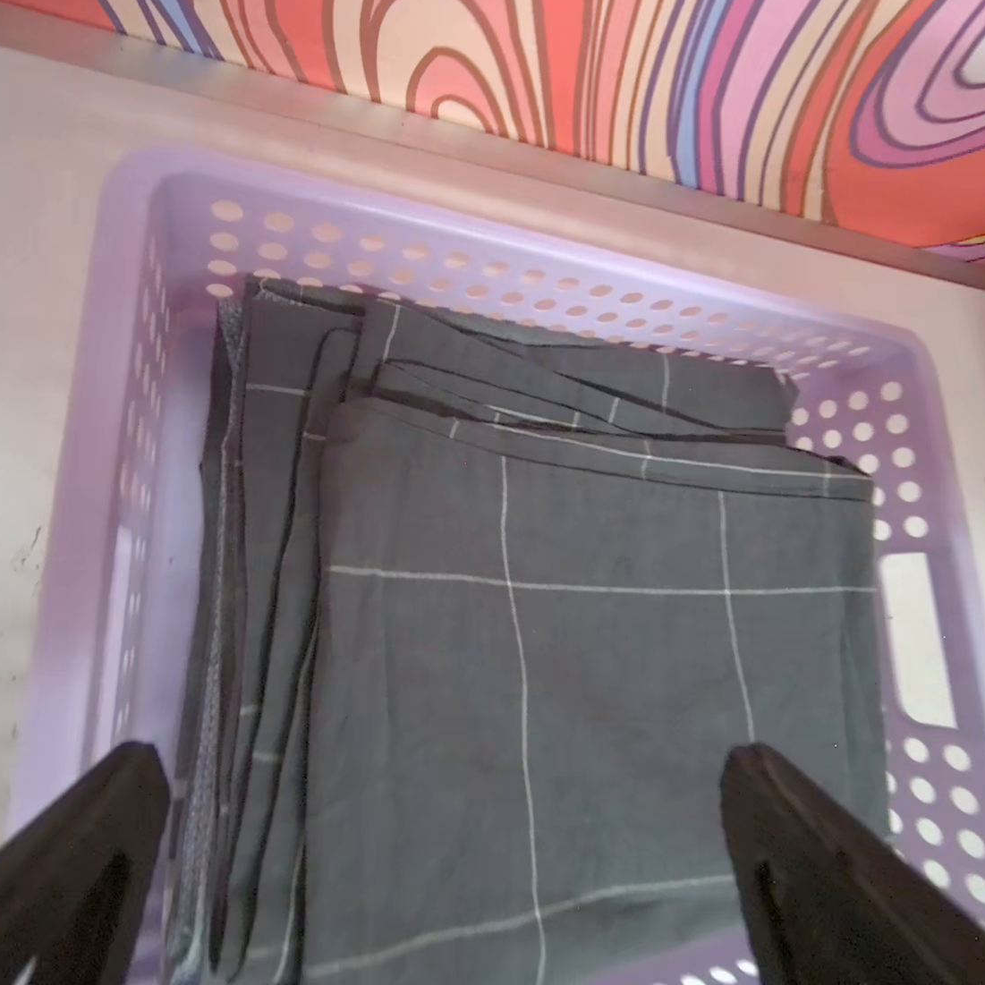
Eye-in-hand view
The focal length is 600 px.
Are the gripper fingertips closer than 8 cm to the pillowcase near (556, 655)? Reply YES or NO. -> NO
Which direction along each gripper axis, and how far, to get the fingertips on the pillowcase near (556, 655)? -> right 4.0 cm, down 6.4 cm and forward 8.8 cm
